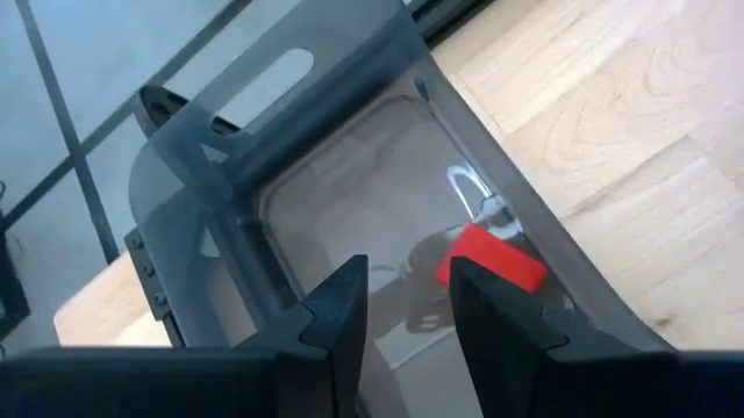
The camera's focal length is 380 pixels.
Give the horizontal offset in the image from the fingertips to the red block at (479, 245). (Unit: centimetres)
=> right 3.3 centimetres
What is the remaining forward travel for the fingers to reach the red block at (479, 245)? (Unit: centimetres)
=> 4.6 centimetres
